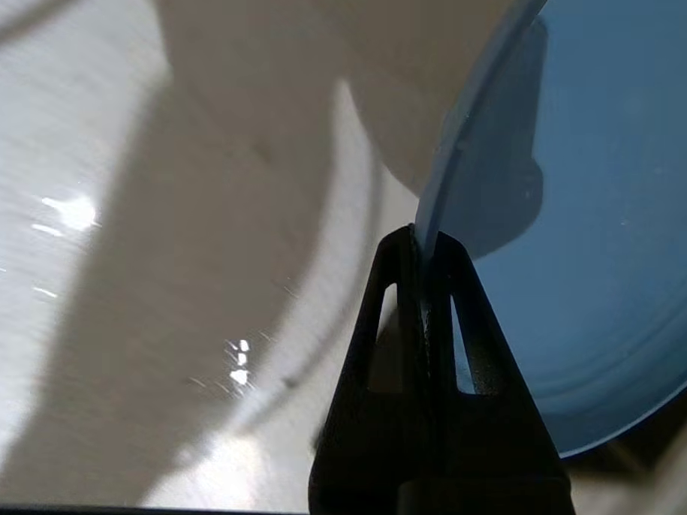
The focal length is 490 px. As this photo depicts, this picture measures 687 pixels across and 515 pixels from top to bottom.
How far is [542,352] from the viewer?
19.0 centimetres

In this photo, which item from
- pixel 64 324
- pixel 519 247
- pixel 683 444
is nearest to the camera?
pixel 519 247

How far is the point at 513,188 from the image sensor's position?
149mm

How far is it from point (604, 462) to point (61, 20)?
0.598m

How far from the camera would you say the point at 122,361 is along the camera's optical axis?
0.255 meters

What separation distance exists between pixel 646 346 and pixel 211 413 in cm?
23.2

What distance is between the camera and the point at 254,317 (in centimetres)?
27.7

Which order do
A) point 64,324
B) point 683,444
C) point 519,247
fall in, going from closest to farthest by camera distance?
1. point 519,247
2. point 64,324
3. point 683,444

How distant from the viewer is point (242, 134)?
0.238m

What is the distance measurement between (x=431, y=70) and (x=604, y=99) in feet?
0.443

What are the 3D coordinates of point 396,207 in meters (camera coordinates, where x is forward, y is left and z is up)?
(0.288, -0.032, 0.029)

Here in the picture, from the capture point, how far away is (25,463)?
254 millimetres

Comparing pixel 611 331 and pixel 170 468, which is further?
pixel 170 468

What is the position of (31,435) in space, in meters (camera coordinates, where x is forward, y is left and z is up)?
(0.250, 0.156, -0.089)

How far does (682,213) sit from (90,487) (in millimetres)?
325

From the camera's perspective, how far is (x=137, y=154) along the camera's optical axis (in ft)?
0.732

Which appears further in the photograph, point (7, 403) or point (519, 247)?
point (7, 403)

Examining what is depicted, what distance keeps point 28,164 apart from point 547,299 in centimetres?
21.6

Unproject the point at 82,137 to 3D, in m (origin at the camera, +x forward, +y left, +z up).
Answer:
(0.213, 0.110, 0.051)

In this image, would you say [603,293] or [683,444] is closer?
[603,293]

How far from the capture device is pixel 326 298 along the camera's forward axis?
291 millimetres

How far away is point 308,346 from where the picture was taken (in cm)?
29.8

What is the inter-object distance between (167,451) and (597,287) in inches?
9.69
